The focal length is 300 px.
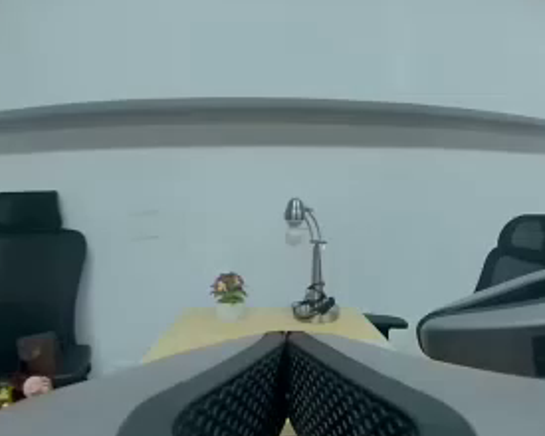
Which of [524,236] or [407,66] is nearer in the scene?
[524,236]

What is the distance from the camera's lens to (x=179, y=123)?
1177 mm

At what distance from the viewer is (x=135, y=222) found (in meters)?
1.196

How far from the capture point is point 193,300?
48.47 inches

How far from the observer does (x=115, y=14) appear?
3.247ft

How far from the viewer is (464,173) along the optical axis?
1.269 m

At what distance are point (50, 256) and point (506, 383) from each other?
140.4 cm

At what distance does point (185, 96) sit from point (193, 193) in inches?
15.38

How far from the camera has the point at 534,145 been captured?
4.230 feet

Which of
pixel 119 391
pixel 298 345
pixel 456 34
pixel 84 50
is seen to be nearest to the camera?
pixel 119 391

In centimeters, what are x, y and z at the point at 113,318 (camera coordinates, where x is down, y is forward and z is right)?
(44.9, 121.4, -69.2)

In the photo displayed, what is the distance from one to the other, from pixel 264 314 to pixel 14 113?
134.7 centimetres

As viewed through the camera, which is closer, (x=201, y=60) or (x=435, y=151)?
(x=201, y=60)

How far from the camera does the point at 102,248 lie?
1193mm

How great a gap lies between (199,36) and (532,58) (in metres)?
1.661

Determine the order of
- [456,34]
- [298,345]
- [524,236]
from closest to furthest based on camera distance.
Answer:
[298,345]
[524,236]
[456,34]

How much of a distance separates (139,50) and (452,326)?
128.3 centimetres

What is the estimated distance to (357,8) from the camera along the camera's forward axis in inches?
41.15

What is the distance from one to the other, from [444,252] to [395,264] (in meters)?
0.265

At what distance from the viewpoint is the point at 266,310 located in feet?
3.406

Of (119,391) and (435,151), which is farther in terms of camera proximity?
(435,151)

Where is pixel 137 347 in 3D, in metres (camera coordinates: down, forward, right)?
(0.583, 1.229, -0.593)

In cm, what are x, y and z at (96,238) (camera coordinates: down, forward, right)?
(10.1, 118.9, -75.6)
